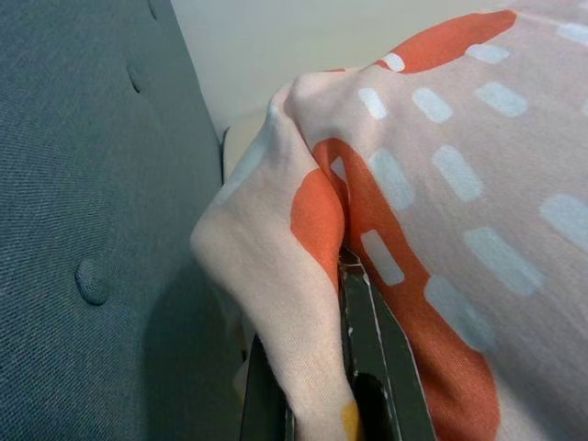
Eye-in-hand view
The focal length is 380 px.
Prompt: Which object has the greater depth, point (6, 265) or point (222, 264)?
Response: Point (6, 265)

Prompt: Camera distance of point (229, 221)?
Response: 9.4 cm

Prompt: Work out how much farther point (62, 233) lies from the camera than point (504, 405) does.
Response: 12.1 cm

